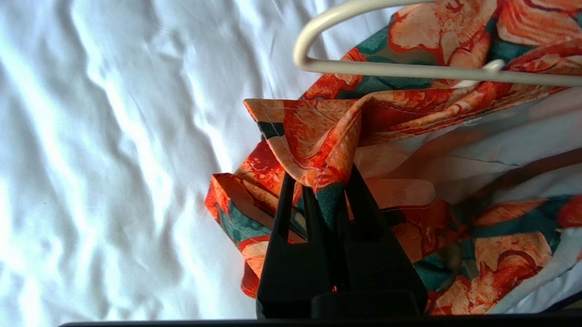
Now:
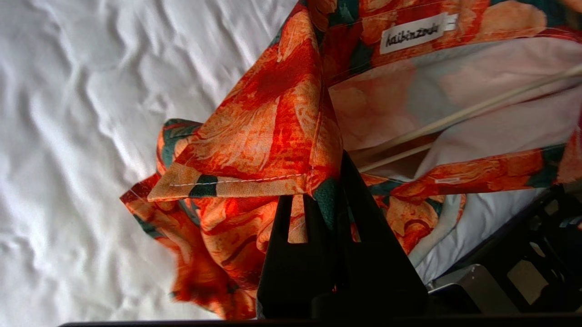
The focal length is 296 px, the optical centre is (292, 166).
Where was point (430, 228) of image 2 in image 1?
[537, 266]
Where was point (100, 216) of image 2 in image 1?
[83, 199]
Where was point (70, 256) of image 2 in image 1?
[41, 248]
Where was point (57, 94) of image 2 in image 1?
[26, 13]
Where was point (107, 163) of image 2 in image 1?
[96, 125]
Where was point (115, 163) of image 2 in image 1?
[108, 126]
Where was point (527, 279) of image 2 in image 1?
out of view
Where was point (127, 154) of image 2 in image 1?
[125, 114]
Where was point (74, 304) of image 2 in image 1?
[45, 310]
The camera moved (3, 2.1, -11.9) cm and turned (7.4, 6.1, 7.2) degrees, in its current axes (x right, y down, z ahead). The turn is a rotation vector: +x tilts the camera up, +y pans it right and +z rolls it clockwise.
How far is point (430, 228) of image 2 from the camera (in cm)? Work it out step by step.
In image 1: (537, 266)
Lens distortion: small
Without the rotation = (537, 266) rotated by (-7.4, -6.1, -7.2) degrees = (509, 271)
Disparity in x = 509 - 430 = 79 px
Pixels from centre = 509 - 292 = 217 px
Depth = (focal length × move right - pixels from centre × move ahead) / disparity = (296 × 3 - 217 × (-11.9)) / 79 = (888 - (-2582.3)) / 79 = 3470.3 / 79 = 43.9 cm
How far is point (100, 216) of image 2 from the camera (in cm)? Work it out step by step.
In image 1: (83, 199)
Lens distortion: small
Without the rotation = (83, 199) rotated by (-7.4, -6.1, -7.2) degrees = (33, 275)
Disparity in x = 33 - 100 = -67 px
Pixels from centre = 33 - 292 = -259 px
Depth = (focal length × move right - pixels from centre × move ahead) / disparity = (296 × 3 - (-259) × (-11.9)) / (-67) = (888 - 3082.1) / (-67) = -2194.1 / (-67) = 32.7 cm
